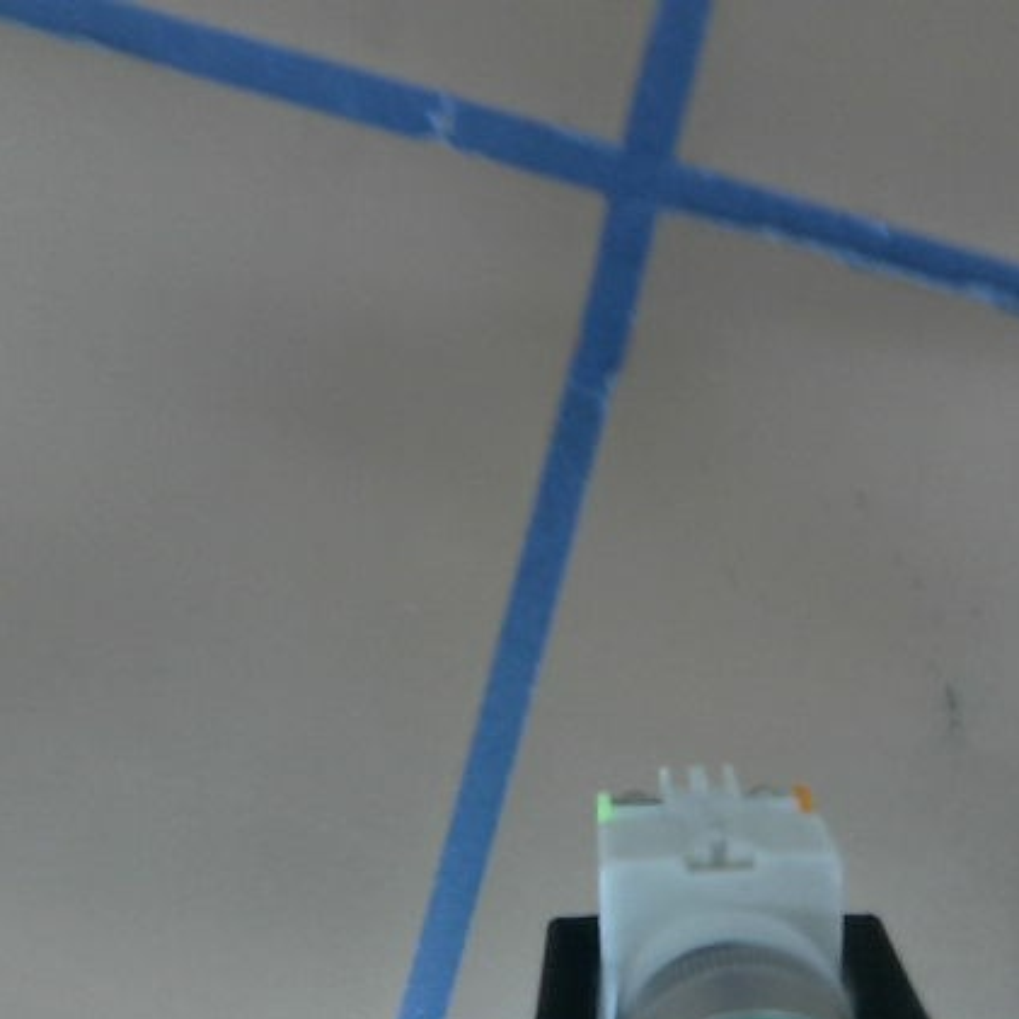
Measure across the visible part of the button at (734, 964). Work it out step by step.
Actual size ≈ 3.0 cm
Edges: (601, 964), (841, 964)
Size in the image = 841 - 601 = 240 px
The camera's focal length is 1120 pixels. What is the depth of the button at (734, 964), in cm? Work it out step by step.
Depth = focal length × actual size / size in the image = 1120 × 3.0 / 240 = 14.0 cm
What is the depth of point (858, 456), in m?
0.229
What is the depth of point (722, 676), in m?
0.234
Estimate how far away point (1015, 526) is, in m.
0.231
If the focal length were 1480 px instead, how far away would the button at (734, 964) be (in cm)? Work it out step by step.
Depth = focal length × actual size / size in the image = 1480 × 3.0 / 240 = 18.5 cm
